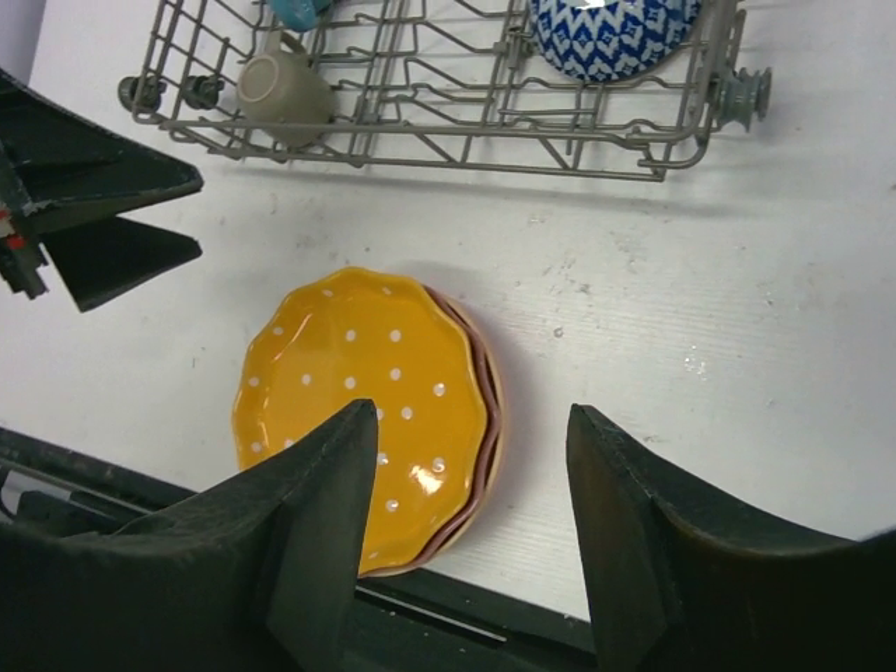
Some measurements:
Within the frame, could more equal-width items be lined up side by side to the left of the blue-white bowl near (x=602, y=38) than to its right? yes
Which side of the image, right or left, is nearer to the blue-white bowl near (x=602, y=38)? right
